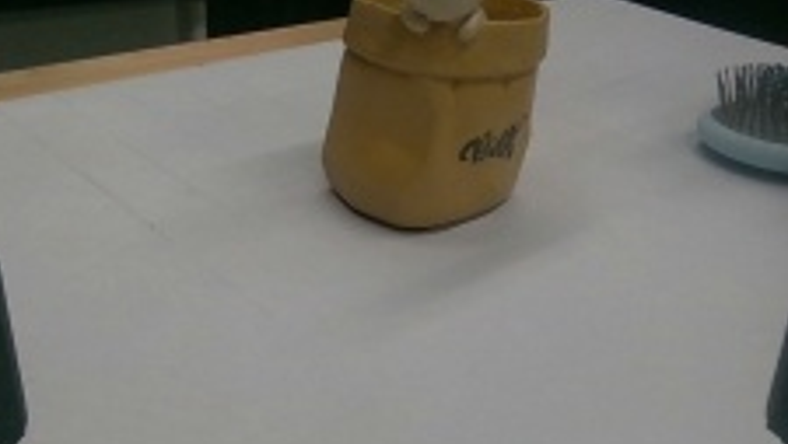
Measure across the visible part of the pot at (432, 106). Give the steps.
Physical size ≈ 7.6 cm
Opposite edges: (338, 88), (531, 122)
Size in pixels = sqrt((531 - 338)^2 + (122 - 88)^2) = 196 px
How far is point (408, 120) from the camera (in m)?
0.271
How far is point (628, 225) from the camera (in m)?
0.316
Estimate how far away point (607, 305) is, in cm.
26.3
